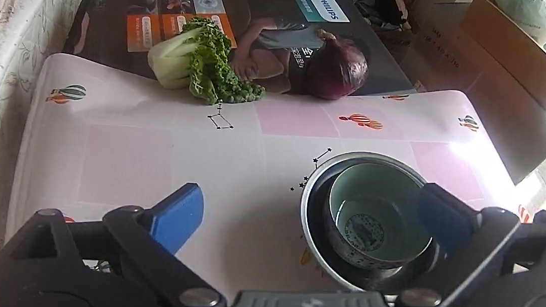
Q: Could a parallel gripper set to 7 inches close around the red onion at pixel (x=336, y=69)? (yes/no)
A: yes
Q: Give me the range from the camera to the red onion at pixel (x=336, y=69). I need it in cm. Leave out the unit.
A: 55.9
